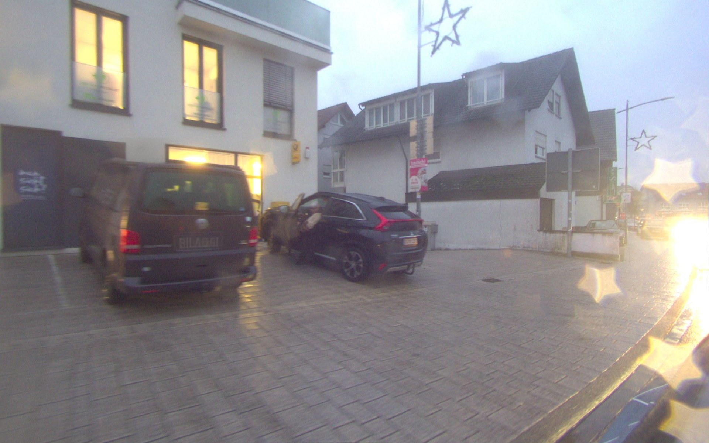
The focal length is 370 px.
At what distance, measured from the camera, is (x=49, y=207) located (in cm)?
854

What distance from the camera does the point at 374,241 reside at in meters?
6.91

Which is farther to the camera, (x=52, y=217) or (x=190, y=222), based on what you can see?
(x=52, y=217)

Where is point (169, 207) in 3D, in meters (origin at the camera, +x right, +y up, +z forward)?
(-2.27, 0.12, 4.63)

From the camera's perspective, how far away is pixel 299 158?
40.5ft

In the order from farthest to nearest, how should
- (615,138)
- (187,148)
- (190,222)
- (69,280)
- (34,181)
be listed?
(615,138)
(187,148)
(34,181)
(69,280)
(190,222)

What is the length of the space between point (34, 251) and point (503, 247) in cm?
1576

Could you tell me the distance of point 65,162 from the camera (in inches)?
338

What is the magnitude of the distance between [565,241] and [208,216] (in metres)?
14.1

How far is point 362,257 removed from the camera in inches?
279

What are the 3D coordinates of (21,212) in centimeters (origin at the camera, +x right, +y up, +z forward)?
(-735, 9, 821)

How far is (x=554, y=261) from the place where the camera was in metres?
11.8

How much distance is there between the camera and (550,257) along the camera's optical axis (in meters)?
12.9

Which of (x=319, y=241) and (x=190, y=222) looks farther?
(x=319, y=241)

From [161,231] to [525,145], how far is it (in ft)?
59.3

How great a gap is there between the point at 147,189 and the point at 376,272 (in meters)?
4.30

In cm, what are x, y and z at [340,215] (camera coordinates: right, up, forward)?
(-20, 3, 773)

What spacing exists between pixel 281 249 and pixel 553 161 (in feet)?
37.5

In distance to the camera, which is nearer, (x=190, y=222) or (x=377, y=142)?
(x=190, y=222)

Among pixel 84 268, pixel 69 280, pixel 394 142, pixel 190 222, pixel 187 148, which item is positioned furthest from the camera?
pixel 394 142

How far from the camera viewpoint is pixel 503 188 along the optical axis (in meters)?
15.9

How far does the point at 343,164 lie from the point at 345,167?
6.32ft

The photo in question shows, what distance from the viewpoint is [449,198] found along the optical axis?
17597 mm
